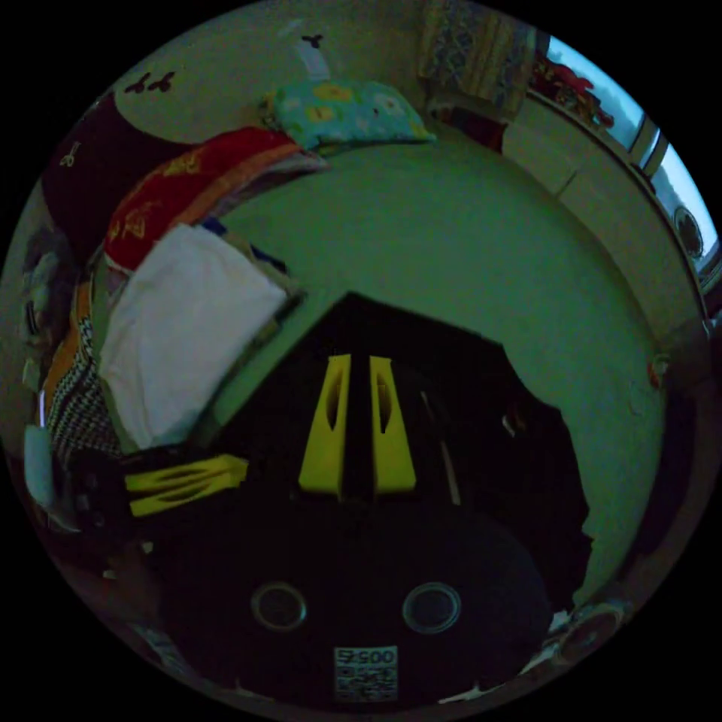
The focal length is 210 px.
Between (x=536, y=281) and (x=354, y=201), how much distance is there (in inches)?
22.95

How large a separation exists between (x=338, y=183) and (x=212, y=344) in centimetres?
66.0

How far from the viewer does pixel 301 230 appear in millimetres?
464

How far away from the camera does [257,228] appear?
46.8 cm

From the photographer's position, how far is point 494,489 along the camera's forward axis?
0.296 metres

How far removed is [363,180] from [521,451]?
0.891m

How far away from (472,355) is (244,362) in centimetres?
40.9

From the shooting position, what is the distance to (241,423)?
310 mm

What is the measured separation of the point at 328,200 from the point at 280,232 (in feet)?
0.629

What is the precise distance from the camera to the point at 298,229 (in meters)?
0.465

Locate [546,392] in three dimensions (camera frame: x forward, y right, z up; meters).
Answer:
(0.360, 0.400, -0.052)

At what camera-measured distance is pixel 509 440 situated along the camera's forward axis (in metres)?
0.318

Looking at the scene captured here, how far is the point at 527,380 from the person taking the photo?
0.366 m

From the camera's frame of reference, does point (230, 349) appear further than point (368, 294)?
No

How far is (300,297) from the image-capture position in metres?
0.371

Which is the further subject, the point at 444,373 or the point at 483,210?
the point at 483,210

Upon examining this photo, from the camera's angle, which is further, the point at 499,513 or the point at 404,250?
the point at 404,250

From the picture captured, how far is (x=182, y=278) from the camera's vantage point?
0.296m

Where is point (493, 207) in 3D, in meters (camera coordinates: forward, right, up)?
(0.563, 0.482, 0.594)

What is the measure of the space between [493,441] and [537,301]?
1.324 feet

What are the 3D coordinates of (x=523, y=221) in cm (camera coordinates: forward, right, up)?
(56.1, 61.7, 56.7)
